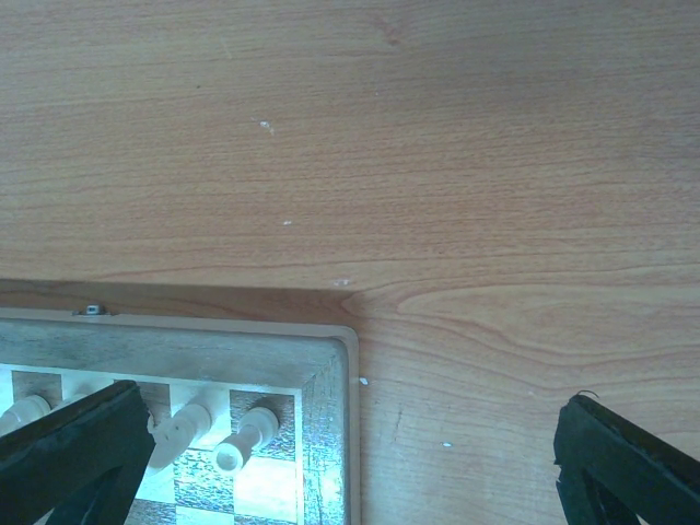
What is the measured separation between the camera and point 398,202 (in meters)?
0.192

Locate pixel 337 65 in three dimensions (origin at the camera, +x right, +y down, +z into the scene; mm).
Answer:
(-6, -88, 192)

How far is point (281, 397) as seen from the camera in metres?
0.186

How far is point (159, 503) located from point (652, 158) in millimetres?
268

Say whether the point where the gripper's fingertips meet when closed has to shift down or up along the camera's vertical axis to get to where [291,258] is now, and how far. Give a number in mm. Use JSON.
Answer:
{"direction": "up", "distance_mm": 35}

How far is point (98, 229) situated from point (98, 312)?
0.044 m

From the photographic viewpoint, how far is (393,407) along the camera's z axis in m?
0.201

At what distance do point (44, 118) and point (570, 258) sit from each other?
0.272 meters

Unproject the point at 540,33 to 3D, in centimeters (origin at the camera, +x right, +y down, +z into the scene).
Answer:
(7.8, -9.3, 17.3)

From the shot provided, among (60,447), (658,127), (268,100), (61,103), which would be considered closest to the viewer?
(60,447)

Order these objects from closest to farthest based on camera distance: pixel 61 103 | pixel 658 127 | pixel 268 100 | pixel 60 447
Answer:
1. pixel 60 447
2. pixel 658 127
3. pixel 268 100
4. pixel 61 103

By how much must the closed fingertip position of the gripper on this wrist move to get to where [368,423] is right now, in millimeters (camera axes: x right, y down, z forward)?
(7, 44, 109)

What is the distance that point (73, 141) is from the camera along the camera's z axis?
225 millimetres

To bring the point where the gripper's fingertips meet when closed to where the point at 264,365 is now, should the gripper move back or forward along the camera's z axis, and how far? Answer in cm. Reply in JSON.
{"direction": "forward", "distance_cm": 9.1}

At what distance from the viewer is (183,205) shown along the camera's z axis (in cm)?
21.5

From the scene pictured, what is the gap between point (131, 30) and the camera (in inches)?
8.35

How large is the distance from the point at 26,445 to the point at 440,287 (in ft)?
0.508

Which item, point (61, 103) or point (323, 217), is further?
point (61, 103)

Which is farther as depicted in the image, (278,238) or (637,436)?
(278,238)

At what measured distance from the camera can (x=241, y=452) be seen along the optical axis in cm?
15.9

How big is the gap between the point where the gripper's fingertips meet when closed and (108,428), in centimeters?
4.9

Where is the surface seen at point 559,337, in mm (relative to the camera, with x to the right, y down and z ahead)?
(90, 32, 183)

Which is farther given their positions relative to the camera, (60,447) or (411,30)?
(411,30)

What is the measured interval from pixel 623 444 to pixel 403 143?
14.7 cm

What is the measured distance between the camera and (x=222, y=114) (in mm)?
206

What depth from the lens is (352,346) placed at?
19.1cm

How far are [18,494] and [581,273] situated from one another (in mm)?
188
